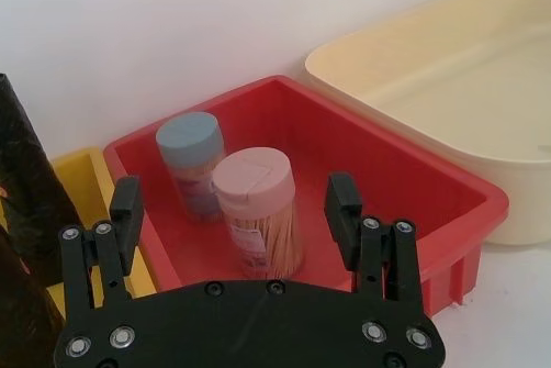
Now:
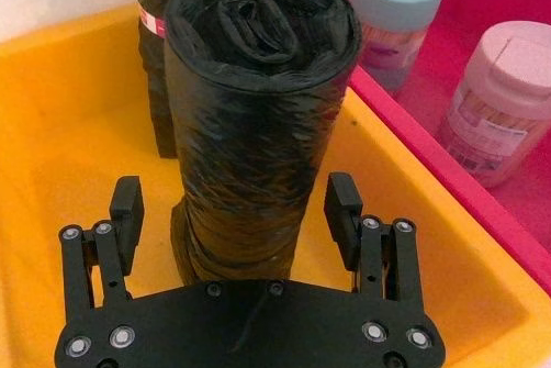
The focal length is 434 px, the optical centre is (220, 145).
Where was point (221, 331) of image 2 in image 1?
on the gripper
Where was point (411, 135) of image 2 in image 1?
[148, 244]
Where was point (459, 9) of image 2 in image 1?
[293, 138]
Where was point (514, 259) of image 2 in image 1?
hidden
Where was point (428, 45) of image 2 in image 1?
hidden
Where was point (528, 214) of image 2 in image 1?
hidden
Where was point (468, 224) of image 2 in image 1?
hidden
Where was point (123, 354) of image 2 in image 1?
on the gripper
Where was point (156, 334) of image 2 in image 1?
on the gripper
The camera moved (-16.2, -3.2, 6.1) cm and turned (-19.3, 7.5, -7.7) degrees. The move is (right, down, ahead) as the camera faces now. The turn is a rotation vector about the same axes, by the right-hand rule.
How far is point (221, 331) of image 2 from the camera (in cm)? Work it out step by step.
Match in image 1: it moves with the camera, so can't triangulate
Depth: about 10.4 cm
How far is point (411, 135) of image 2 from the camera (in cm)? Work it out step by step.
Match in image 1: (148, 244)
Lens distortion: small
With the camera's turn undone = (148, 244) rotated by (19.3, -7.5, 7.7) degrees = (86, 82)
Disparity in x = 86 - 411 = -325 px
Pixels from centre = 86 - 220 = -134 px
Depth = (focal length * move right - pixels from centre * move ahead) / disparity = (434 * (-16.2) - (-134) * 6.1) / (-325) = (-7030.8 - (-817.4)) / (-325) = -6213.4 / (-325) = 19.1 cm
